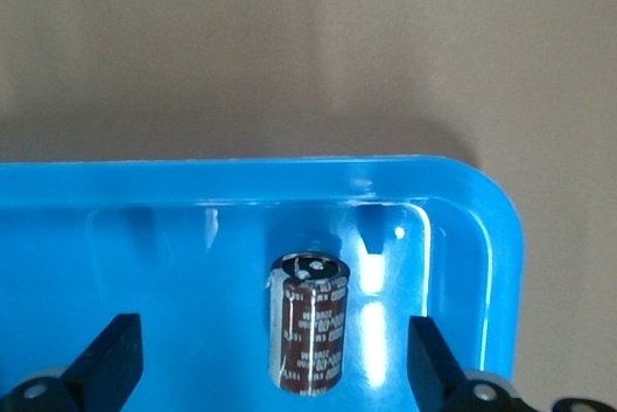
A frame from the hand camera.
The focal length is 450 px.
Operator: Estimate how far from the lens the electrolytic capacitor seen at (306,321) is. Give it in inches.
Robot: The electrolytic capacitor seen at (306,321) sits 6.3 inches from the camera.
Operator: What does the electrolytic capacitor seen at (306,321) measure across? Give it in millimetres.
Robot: The real-world width of the electrolytic capacitor seen at (306,321) is close to 28 millimetres.
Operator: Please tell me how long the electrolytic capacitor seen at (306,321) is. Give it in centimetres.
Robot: The longest measurement of the electrolytic capacitor seen at (306,321) is around 5.3 centimetres.
